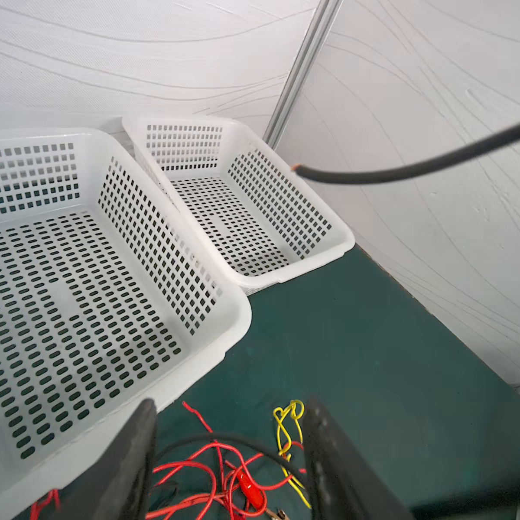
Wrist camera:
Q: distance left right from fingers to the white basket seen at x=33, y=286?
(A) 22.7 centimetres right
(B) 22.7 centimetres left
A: B
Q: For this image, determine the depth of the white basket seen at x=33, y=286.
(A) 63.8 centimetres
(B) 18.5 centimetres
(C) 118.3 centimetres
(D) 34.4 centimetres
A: D
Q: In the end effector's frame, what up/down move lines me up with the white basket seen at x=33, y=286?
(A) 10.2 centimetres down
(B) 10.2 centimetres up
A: A
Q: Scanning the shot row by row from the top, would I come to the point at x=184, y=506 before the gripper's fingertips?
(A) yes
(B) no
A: B
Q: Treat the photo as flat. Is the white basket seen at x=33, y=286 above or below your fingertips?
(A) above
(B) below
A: A
